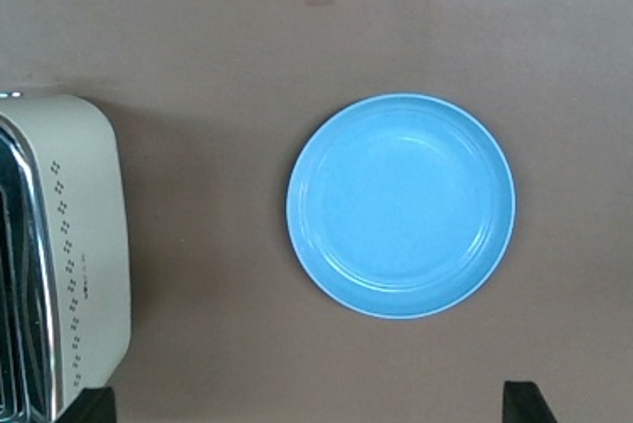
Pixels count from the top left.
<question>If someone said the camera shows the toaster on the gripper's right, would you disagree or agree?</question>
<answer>disagree</answer>
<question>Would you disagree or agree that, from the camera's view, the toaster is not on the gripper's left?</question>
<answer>disagree</answer>
